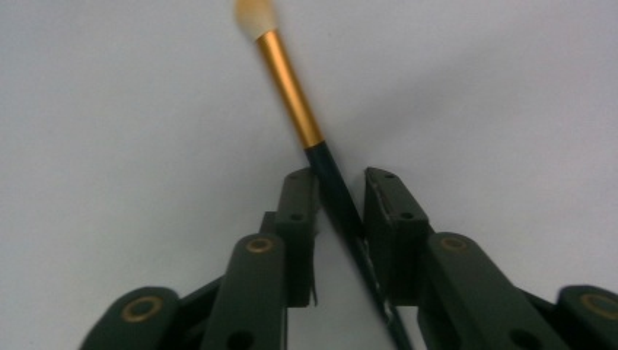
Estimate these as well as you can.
> What depth would a depth sensor at the camera report for the point at (37, 32)?
9.1 centimetres
> For the log: distance between the makeup brush located at (292, 88) and the point at (82, 37)?
6.3 centimetres
> Camera distance of the makeup brush located at (292, 88)?
9.7 centimetres
> Estimate the true distance between the point at (187, 22) and the point at (292, 64).
3.3 centimetres
> How far from the camera would you say the point at (82, 37) is?
9.2 centimetres
> Camera-to-point at (579, 219) range?
11.3 centimetres
